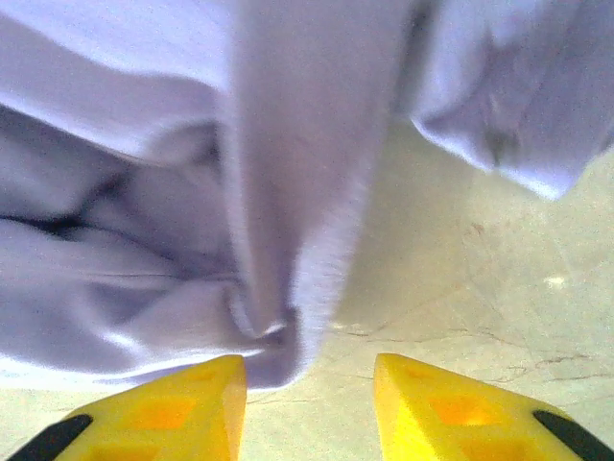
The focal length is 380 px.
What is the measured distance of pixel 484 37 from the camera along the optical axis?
0.286 feet

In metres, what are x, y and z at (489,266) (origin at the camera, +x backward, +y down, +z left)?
(-0.099, 0.009, -0.050)

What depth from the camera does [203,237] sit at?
0.112 m

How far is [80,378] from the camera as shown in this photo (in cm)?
10.4

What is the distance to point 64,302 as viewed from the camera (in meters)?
0.101

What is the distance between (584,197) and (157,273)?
0.372ft

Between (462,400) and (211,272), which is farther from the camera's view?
(211,272)

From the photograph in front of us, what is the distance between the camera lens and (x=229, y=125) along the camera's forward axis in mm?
82

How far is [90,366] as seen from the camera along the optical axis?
0.101 meters

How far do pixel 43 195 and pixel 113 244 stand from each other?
2.2 centimetres

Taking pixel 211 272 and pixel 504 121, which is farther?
pixel 211 272

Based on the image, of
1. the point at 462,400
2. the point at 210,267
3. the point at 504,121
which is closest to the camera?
the point at 462,400

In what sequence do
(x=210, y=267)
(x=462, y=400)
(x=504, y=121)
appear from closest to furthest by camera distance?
(x=462, y=400)
(x=504, y=121)
(x=210, y=267)

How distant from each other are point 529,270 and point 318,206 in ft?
0.187

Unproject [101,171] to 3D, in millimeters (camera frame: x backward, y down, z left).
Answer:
(-105, -17, 57)

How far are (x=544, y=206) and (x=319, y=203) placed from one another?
56 millimetres

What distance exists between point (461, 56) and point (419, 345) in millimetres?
78

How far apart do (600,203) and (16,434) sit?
23.9cm

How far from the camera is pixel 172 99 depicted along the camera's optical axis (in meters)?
0.085

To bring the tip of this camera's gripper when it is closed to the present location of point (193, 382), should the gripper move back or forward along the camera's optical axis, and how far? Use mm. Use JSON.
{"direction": "back", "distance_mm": 17}

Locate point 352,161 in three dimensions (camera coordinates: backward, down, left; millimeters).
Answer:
(-91, -17, -12)

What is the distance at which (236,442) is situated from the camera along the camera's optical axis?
0.085 metres

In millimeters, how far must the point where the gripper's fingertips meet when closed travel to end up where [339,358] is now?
27

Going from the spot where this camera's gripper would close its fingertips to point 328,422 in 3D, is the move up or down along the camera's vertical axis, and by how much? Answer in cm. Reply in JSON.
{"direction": "down", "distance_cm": 2.8}

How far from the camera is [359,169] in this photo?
0.092 metres

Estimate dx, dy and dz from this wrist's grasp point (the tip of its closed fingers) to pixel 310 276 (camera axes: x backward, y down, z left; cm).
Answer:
(-1.0, -2.3, -0.1)
